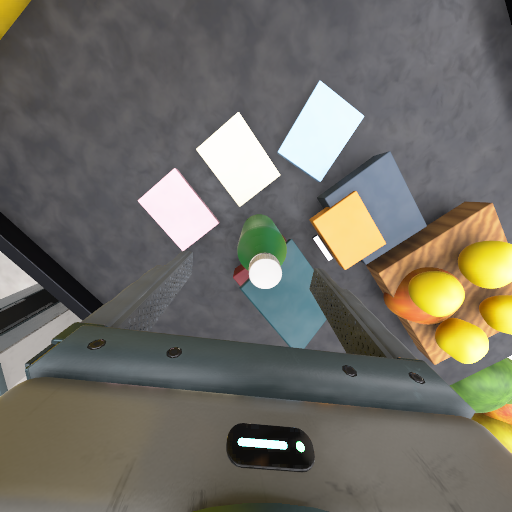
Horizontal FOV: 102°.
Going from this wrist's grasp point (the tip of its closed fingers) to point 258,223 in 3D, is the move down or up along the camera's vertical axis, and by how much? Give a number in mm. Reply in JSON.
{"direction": "up", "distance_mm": 63}

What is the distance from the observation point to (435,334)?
0.40 metres

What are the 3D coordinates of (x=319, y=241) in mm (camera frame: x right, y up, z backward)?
(122, 28, -394)

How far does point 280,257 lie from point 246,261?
0.04 m

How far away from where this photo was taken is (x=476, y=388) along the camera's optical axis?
87.6 cm

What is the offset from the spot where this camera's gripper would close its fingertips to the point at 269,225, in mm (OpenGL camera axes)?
(22, 59, -85)

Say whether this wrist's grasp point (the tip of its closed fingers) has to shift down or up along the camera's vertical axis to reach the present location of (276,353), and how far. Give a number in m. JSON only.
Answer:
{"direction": "down", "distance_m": 0.019}

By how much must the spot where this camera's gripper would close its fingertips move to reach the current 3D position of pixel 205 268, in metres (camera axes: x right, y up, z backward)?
(-0.110, -0.013, -0.252)

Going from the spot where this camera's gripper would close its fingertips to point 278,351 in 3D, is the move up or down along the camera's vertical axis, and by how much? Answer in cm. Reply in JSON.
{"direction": "down", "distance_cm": 1.9}

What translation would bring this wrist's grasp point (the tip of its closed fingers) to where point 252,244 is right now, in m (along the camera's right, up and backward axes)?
(-0.001, 0.029, -0.043)

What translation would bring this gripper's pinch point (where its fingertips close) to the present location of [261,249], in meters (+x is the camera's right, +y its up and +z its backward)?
(0.009, 0.023, -0.029)

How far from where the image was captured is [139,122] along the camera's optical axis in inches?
14.69

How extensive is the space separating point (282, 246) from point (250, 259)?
51 millimetres

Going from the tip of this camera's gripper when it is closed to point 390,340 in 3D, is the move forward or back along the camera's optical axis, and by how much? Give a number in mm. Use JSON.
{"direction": "back", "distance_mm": 101}

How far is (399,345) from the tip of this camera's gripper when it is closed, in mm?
132

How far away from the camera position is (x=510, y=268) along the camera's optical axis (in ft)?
0.99

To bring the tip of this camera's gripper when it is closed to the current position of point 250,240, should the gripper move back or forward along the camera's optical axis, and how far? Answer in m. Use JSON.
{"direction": "forward", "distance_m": 0.050}

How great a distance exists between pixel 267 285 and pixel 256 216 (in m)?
0.20

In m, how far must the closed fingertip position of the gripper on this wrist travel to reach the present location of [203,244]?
0.26

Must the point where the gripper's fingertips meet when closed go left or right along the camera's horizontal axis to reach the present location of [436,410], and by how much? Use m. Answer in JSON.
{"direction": "right", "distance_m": 0.057}
